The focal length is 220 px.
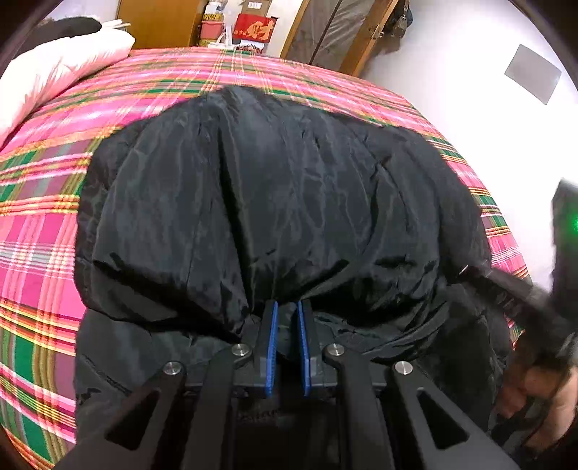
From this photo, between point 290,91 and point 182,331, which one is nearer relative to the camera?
point 182,331

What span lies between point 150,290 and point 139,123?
12.9 centimetres

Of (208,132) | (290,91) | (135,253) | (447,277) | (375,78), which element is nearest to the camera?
(135,253)

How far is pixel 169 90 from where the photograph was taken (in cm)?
30.9

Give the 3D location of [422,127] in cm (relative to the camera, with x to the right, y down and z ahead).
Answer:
(49.2, -43.3, 59.8)

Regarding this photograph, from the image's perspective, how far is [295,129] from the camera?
140mm

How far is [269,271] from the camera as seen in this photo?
11.3 cm

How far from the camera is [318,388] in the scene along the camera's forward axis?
0.06 metres

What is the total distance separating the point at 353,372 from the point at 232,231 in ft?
0.28

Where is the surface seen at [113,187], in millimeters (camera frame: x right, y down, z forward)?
(-92, -32, 89)

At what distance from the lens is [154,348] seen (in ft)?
0.29

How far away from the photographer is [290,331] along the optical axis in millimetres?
106

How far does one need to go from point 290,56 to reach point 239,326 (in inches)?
118.25

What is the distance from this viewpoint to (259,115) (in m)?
0.13

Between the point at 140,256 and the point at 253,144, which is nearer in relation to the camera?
the point at 140,256

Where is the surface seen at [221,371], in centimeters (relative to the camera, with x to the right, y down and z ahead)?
(-2.1, 4.0, 6.2)

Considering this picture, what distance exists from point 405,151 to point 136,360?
265 millimetres

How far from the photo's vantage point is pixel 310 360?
7.0 cm

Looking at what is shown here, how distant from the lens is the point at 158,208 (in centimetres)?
9.5

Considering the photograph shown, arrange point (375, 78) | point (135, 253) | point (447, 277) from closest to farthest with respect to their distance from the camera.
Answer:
1. point (135, 253)
2. point (447, 277)
3. point (375, 78)

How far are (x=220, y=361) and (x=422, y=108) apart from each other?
197.4cm

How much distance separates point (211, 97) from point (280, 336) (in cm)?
16.7

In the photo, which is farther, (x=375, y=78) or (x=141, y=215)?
(x=375, y=78)
